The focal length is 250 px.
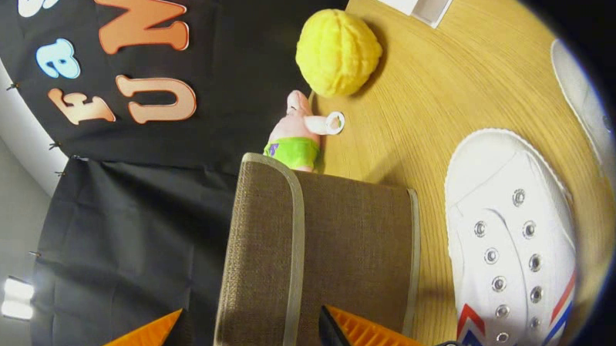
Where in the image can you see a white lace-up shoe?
(513, 250)

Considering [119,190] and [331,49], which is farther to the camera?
[119,190]

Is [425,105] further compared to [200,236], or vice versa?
[200,236]

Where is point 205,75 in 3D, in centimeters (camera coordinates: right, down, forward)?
(-30.8, -37.6, 71.7)

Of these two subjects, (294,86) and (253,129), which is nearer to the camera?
(294,86)

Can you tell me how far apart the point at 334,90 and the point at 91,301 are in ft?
4.14

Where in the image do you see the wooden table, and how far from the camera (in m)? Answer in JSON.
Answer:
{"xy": [447, 88], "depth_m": 0.208}

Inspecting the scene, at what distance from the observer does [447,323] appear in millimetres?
142

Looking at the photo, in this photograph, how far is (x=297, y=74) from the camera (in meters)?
0.74

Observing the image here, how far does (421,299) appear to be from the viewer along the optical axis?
183mm

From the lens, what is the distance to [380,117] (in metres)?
0.34

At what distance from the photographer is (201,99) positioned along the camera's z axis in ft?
2.64

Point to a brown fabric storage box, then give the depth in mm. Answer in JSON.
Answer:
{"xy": [363, 242], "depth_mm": 192}

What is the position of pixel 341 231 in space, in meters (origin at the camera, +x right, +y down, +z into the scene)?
(0.027, 0.051, 0.190)

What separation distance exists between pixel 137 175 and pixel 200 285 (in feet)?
2.30

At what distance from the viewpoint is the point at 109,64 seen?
1.935 feet

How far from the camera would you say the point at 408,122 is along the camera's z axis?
27.2 centimetres

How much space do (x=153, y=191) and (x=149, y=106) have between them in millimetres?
476

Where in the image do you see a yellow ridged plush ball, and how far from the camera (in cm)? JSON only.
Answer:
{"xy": [338, 52], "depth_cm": 30.3}

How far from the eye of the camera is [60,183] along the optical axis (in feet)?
3.00

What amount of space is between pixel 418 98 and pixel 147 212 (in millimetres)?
1138
